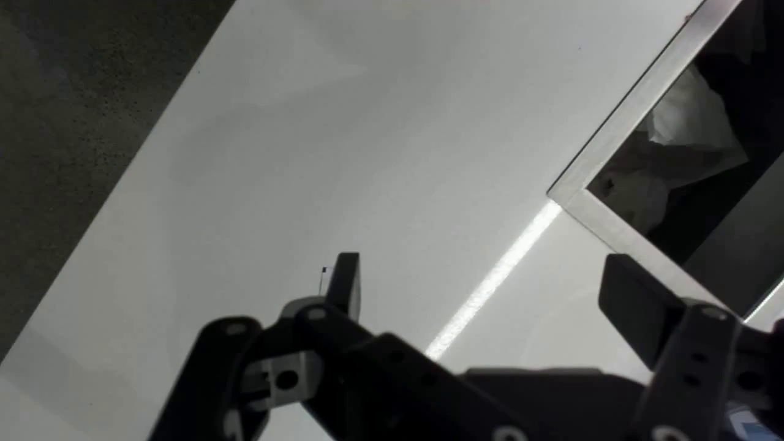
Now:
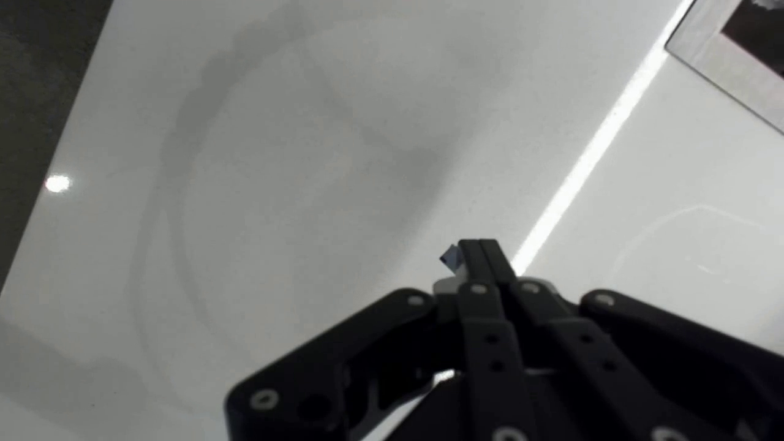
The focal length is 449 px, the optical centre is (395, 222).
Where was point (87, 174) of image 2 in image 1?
[122, 228]
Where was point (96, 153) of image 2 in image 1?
[131, 215]
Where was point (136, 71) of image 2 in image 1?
[172, 163]
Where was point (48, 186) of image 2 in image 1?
[90, 233]
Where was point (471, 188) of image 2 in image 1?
[402, 272]
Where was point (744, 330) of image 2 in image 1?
hidden
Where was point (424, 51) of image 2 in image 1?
[379, 175]
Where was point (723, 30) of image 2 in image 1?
[586, 188]
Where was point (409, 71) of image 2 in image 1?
[367, 187]
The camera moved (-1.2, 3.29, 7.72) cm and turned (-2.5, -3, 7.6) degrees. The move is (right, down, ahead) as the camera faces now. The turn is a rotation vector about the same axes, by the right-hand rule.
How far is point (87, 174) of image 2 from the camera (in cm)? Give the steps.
Match in image 1: (122, 228)
Lens distortion: small
Without the rotation = (122, 228) rotated by (2.5, 3, -7.6) degrees = (155, 242)
Disparity in x = 155 − 87 = 68 px
Pixels from centre = 155 − 395 = -240 px
Depth = (focal length × move right − pixels from centre × move ahead) / disparity = (449 × (-1.2) − (-240) × 7.72) / 68 = (-538.8 − (-1852.8)) / 68 = 1314 / 68 = 19.3 cm
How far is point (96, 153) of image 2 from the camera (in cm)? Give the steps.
Match in image 1: (131, 215)
Lens distortion: small
Without the rotation = (131, 215) rotated by (2.5, 3, -7.6) degrees = (162, 228)
Disparity in y = 228 − 153 = 75 px
Pixels from centre = 228 − 222 = 6 px
Depth = (focal length × move down − pixels from centre × move ahead) / disparity = (449 × 3.29 − 6 × 7.72) / 75 = (1477.21 − 46.32) / 75 = 1430.89 / 75 = 19.1 cm
